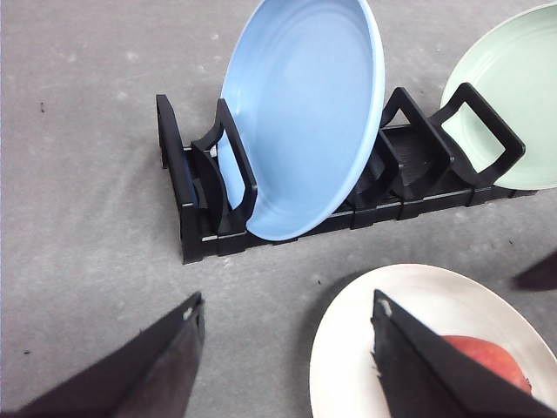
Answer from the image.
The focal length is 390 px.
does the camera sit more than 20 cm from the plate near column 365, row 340 Yep.
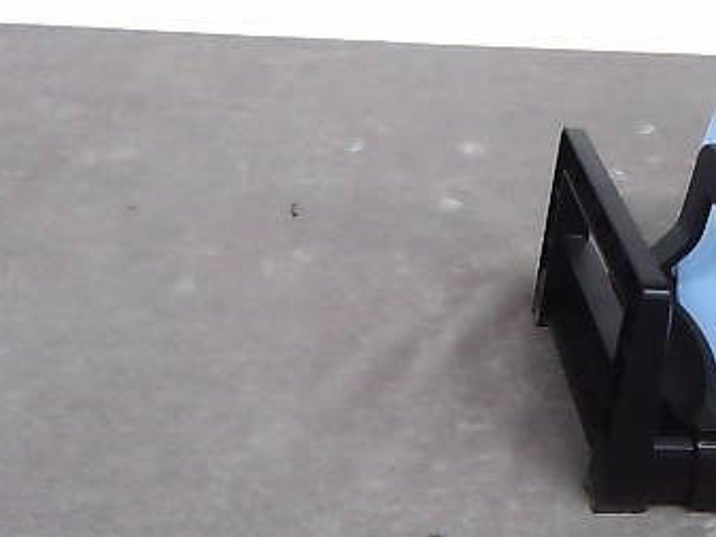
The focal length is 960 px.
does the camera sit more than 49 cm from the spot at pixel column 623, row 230 Nope.
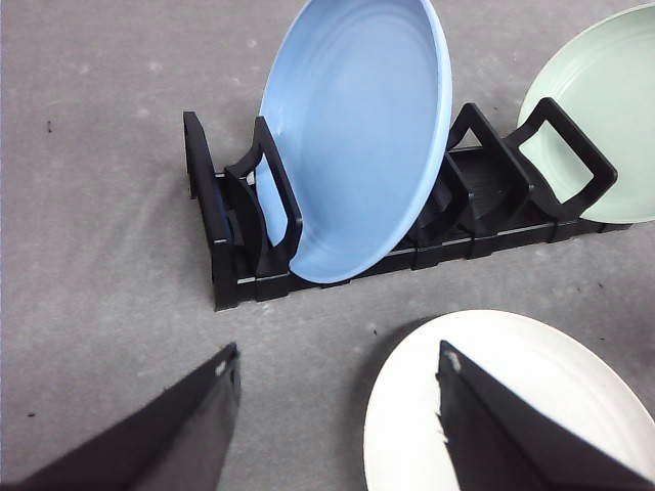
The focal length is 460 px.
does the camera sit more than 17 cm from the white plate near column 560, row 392 Yep.
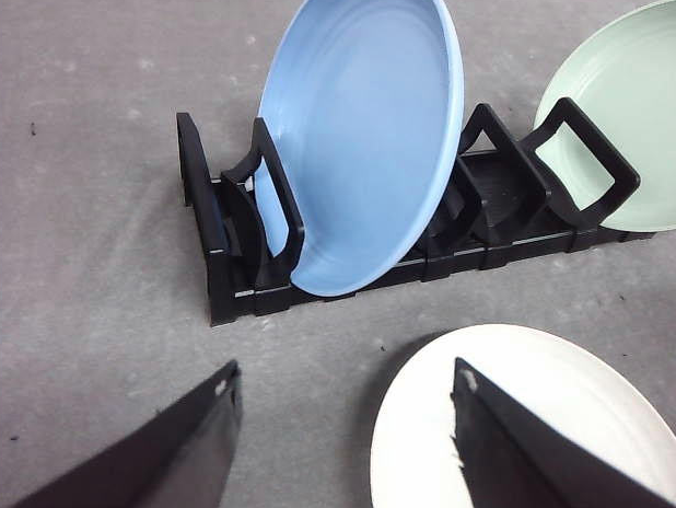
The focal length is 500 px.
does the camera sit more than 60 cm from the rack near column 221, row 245 Nope.
